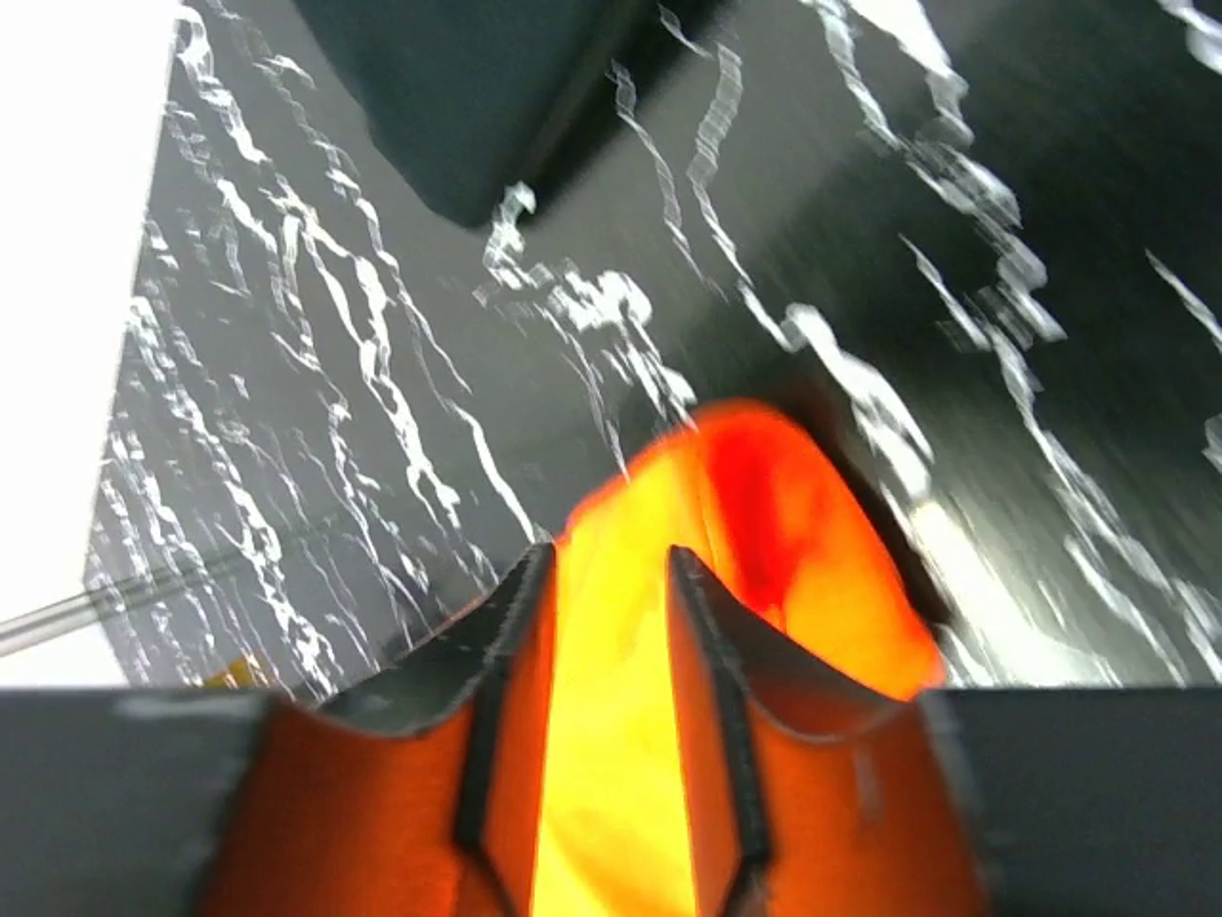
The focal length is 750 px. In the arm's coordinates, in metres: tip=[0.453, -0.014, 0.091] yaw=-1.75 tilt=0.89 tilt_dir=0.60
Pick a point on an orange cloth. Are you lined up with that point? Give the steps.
Orange cloth: pixel (739, 488)
Spot straight below the gripper: (773, 487)
Offset right in the picture ~ -0.008 m
Offset up in the picture ~ -0.001 m
Picture right, in the arm's axes = (cos(yaw), sin(yaw)) = (cos(-1.75), sin(-1.75)) = (-0.178, -0.984)
Picture up, in the arm's axes = (-sin(yaw), cos(yaw)) = (0.984, -0.178)
Move = offset right * picture right + offset up * picture up = -0.008 * (-0.178, -0.984) + (-0.001) * (0.984, -0.178) = (0.000, 0.008) m
Target = tip + move = (0.453, -0.014) + (0.000, 0.008) = (0.453, -0.006) m
Length of the move = sqrt(0.000**2 + 0.008**2) = 0.008 m
Lined up (within 0.02 m)? 0.008 < 0.02, so yes
